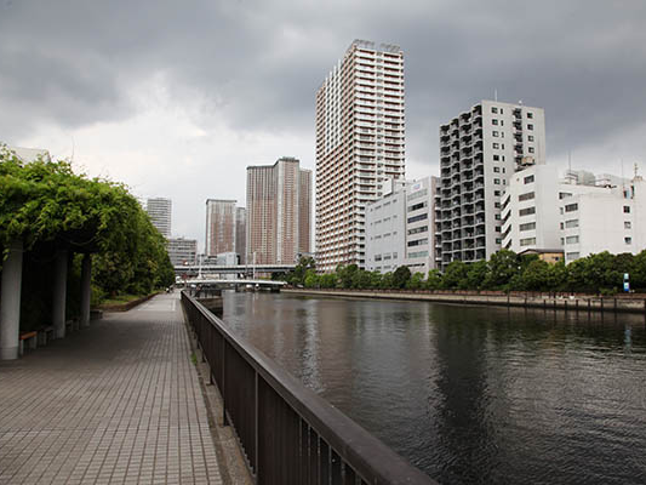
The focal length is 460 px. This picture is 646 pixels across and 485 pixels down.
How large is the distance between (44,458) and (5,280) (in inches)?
260

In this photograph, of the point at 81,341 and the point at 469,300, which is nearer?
the point at 81,341

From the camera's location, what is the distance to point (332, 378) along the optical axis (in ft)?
51.3

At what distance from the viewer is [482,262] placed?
203 feet

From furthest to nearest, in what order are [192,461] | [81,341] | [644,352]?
[644,352] > [81,341] > [192,461]

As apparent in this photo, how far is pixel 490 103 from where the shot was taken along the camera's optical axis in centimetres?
7622

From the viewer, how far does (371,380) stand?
1534cm

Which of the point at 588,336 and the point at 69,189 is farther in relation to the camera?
the point at 588,336

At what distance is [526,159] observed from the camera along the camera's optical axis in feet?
234

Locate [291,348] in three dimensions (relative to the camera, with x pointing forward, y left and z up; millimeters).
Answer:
(22511, 1524, -5199)

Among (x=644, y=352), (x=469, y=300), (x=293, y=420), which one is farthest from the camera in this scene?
(x=469, y=300)

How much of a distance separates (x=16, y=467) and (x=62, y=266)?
1013 centimetres

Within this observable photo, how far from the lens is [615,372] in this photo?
16.5m

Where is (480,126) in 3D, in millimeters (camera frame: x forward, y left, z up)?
(75840, -26395, 19342)

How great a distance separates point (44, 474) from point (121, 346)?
8986 millimetres

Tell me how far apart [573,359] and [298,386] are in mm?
20190

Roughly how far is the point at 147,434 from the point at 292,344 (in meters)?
18.6

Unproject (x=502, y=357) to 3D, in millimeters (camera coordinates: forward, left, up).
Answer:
(19795, -7853, -5009)

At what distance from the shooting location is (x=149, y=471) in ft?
14.4

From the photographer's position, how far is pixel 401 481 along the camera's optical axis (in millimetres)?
1356

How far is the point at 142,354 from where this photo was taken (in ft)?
37.1

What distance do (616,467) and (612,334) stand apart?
22.2 metres

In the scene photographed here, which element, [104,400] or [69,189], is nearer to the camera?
[104,400]
